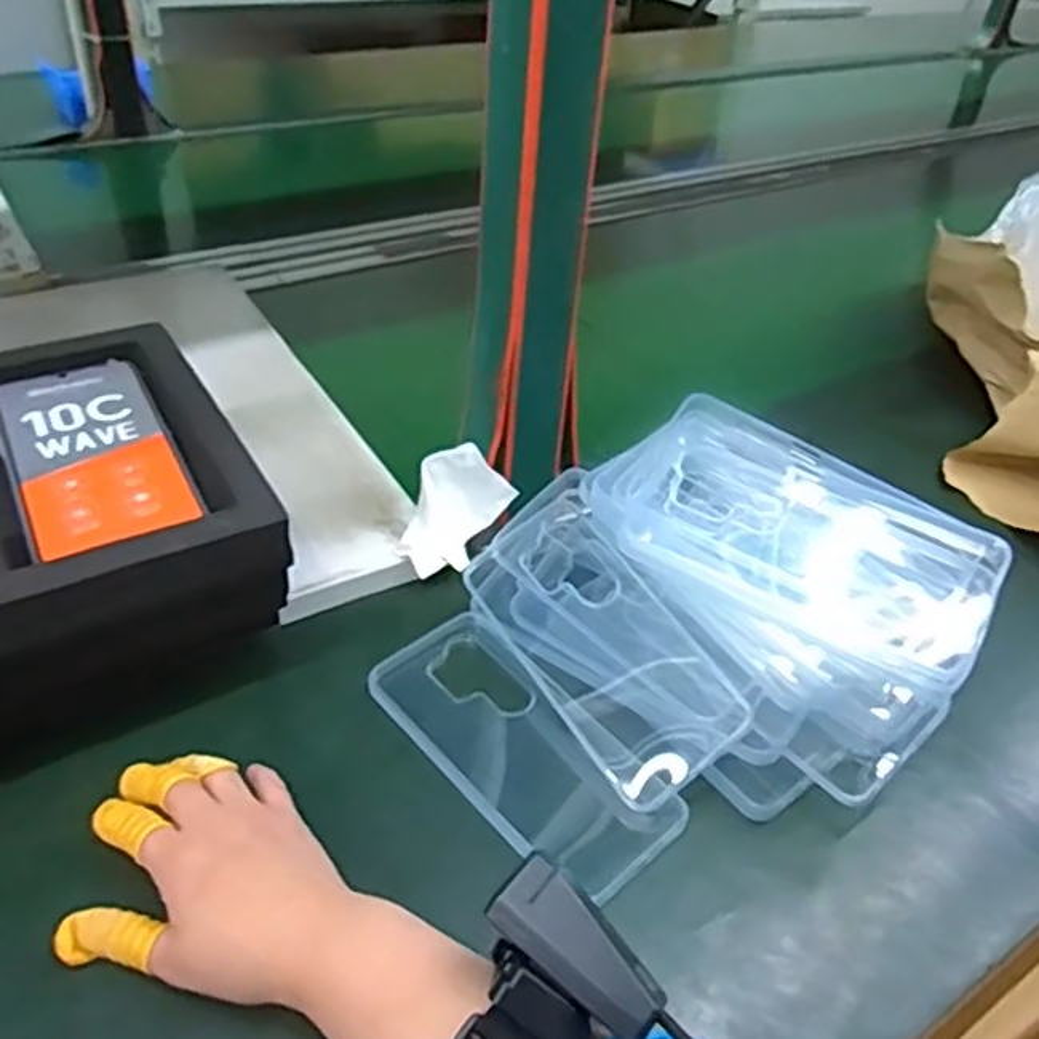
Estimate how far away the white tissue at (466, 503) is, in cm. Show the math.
Opposite edges: (484, 458), (410, 562)
Real size ≈ 8.1 cm
Size in the image = √((484 − 410)² + (562 − 458)²) = 128 px
Focal length ≈ 900 px
Distance from the camera = focal length × real size / size in the image = 900 × 8.1 / 128 = 57.0 cm
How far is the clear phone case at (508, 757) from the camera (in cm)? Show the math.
Opposite edges: (396, 651), (642, 869)
Real size ≈ 17.4 cm
Size in the image = √((642 − 396)² + (869 − 651)²) = 329 px
Distance from the camera = focal length × real size / size in the image = 900 × 17.4 / 329 = 47.6 cm
